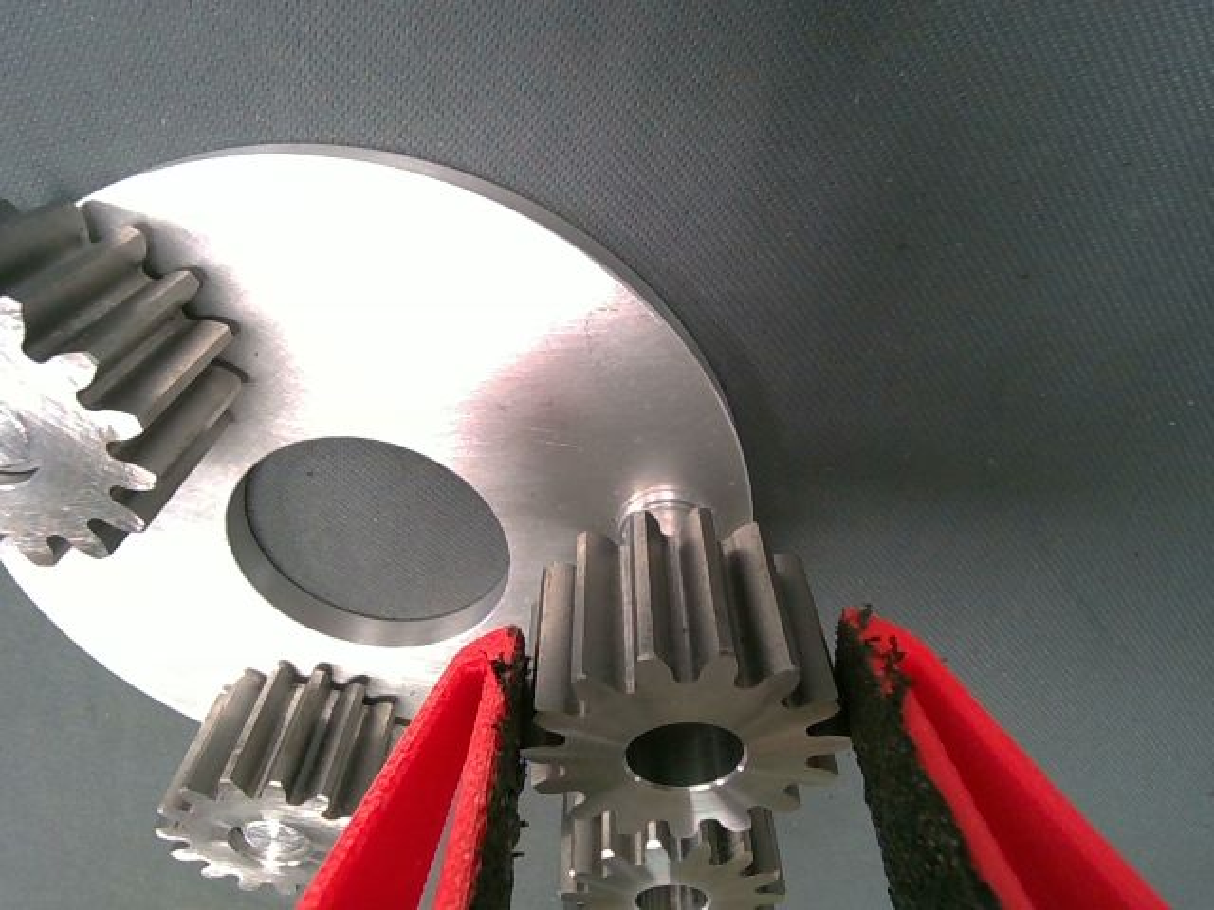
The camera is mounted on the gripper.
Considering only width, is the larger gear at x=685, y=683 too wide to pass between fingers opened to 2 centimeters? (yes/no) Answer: yes
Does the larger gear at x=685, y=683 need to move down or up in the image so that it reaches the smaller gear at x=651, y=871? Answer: down
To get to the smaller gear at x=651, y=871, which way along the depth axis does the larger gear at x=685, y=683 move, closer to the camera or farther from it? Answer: farther
